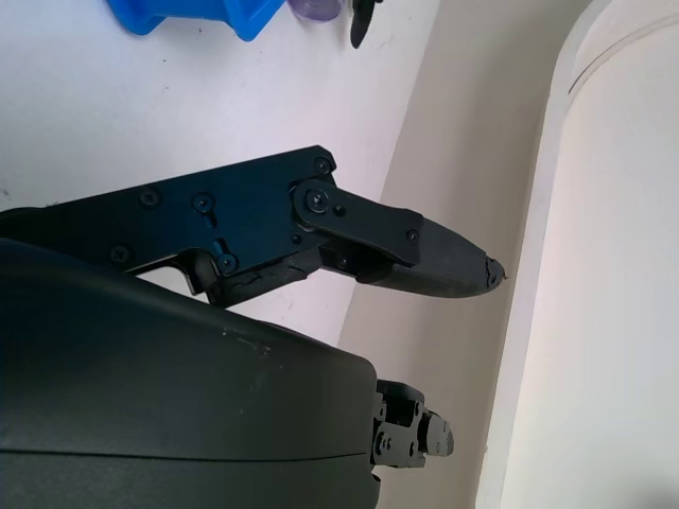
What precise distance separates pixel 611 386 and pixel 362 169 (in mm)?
412

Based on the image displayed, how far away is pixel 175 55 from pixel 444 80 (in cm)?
49.5

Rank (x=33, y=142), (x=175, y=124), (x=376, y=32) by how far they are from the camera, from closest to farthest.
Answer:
(x=33, y=142)
(x=175, y=124)
(x=376, y=32)

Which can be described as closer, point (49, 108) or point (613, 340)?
point (49, 108)

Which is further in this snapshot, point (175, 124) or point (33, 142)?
point (175, 124)

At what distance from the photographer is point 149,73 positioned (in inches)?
9.45

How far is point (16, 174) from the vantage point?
0.612ft

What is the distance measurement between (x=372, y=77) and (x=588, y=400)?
0.479 m

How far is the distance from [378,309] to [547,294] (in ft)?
0.737

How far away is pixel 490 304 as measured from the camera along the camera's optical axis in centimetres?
52.3

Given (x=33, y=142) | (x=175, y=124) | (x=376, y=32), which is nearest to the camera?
(x=33, y=142)

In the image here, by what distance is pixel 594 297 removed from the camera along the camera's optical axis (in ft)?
1.753

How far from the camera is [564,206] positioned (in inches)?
22.42

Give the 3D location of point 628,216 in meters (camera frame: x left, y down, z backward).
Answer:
(-0.372, -0.052, -0.549)

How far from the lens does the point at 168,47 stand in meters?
0.249

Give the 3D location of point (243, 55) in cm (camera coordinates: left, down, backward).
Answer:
(7.8, -14.8, -30.7)

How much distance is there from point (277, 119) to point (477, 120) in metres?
0.370

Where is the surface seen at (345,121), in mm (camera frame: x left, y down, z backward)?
(3, -153, -474)

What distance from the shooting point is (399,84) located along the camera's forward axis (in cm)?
59.8

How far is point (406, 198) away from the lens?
1.993ft

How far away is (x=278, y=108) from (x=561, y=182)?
0.420m

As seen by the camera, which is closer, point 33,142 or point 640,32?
point 33,142

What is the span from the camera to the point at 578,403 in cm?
51.1
